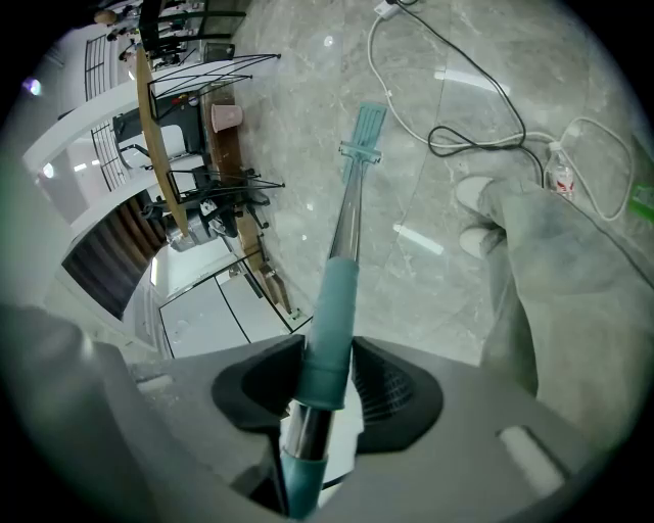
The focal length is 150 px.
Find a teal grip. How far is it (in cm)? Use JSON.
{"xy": [325, 364], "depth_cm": 9.1}
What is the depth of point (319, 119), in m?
0.579
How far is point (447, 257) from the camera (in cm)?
48.9
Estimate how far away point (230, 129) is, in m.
1.167
